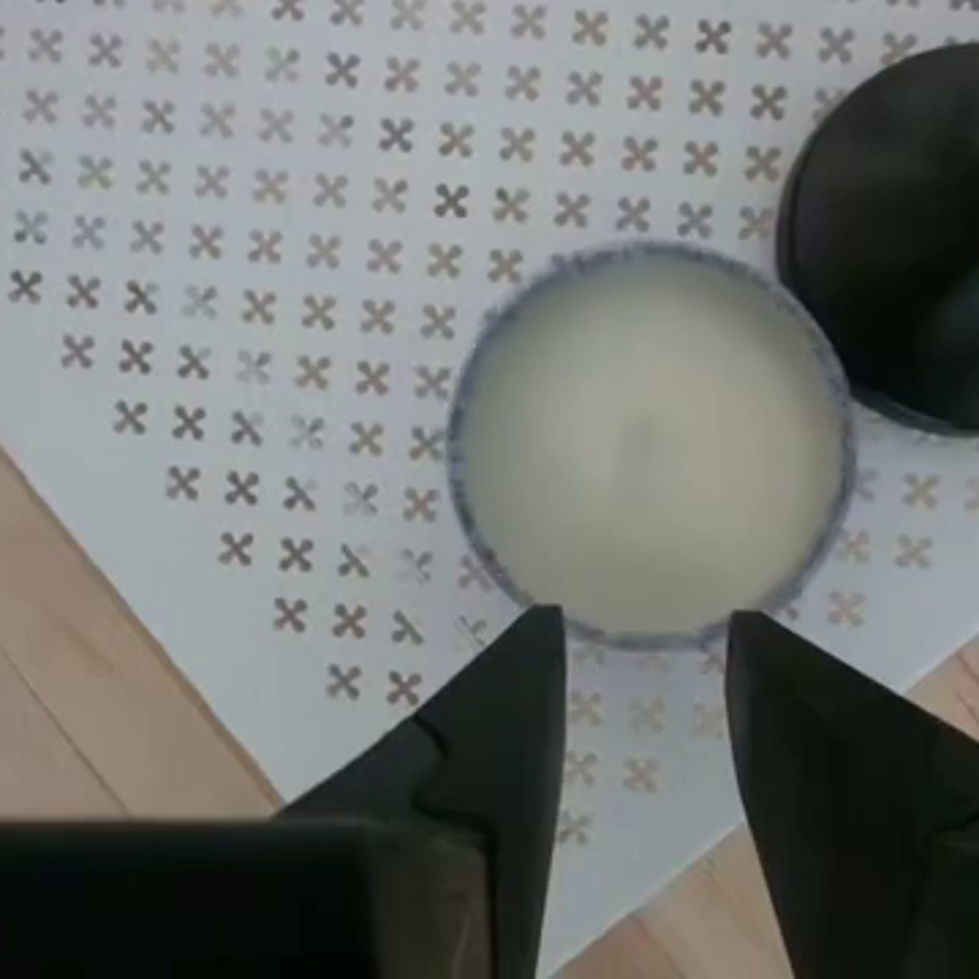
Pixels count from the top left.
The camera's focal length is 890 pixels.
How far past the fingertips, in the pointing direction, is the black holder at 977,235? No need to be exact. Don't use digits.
five centimetres
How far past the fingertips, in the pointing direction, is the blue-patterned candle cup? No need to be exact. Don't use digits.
three centimetres
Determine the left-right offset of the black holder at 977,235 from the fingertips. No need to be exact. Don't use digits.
right: five centimetres
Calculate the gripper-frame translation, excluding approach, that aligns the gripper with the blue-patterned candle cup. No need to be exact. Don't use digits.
right: zero centimetres, up: two centimetres
